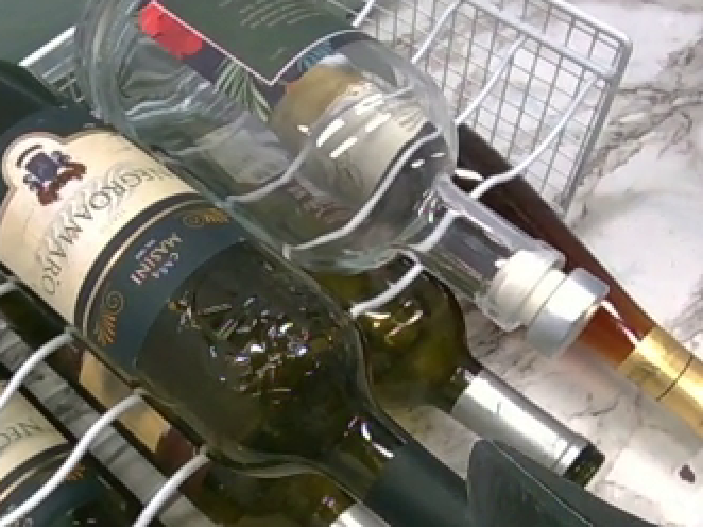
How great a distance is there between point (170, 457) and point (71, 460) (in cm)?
5.4

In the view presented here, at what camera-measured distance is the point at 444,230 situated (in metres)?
0.321

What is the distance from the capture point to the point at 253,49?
12.54 inches

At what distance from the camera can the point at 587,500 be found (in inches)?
4.46

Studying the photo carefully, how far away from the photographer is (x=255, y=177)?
0.325 meters

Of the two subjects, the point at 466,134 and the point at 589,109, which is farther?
the point at 589,109

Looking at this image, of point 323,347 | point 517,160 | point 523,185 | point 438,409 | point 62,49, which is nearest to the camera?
point 323,347

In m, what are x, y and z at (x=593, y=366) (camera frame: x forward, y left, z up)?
(0.468, -0.132, -0.057)

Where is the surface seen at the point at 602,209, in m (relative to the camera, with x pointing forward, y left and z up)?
(0.532, -0.151, 0.031)

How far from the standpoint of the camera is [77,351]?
38.1cm

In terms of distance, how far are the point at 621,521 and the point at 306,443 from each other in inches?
7.14

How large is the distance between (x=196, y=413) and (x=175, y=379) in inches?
0.54

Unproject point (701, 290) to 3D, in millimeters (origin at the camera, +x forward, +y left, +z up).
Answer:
(501, -200, -17)

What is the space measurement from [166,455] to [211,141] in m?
0.140

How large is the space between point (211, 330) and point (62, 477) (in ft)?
0.330

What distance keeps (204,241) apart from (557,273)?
12.4 centimetres

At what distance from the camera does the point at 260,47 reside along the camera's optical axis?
31.9cm

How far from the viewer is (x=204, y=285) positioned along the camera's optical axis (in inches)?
11.11

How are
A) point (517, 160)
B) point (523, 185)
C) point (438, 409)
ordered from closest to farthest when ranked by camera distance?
1. point (438, 409)
2. point (523, 185)
3. point (517, 160)

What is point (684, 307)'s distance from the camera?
49.3 cm

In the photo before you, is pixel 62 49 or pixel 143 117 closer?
pixel 143 117

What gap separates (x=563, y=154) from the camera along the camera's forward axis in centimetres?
55.8
